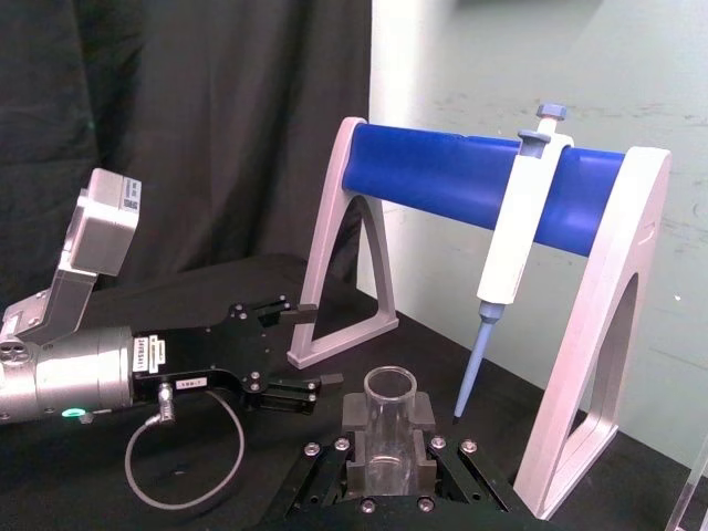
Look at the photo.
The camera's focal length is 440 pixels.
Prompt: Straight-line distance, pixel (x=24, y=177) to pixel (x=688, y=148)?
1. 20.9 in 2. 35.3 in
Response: 2. 35.3 in

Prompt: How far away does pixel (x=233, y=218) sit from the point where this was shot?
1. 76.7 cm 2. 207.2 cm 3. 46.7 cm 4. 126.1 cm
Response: 1. 76.7 cm

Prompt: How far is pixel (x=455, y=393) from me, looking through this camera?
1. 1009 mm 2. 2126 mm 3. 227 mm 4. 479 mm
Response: 4. 479 mm

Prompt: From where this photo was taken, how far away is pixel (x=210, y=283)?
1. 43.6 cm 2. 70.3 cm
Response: 2. 70.3 cm

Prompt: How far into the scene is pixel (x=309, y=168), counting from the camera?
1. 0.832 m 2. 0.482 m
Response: 1. 0.832 m

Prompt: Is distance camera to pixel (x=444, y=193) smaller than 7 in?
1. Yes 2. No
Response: 2. No

